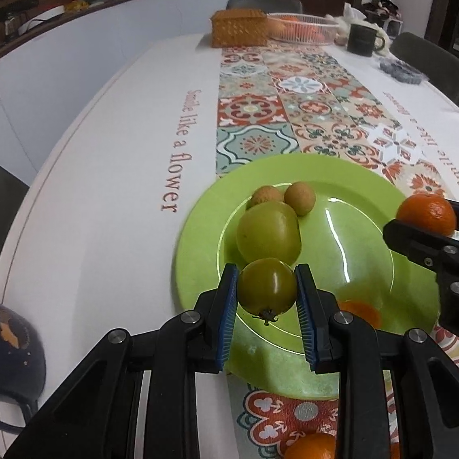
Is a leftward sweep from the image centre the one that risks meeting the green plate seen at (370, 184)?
No.

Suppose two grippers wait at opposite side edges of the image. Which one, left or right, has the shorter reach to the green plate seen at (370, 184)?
Right.

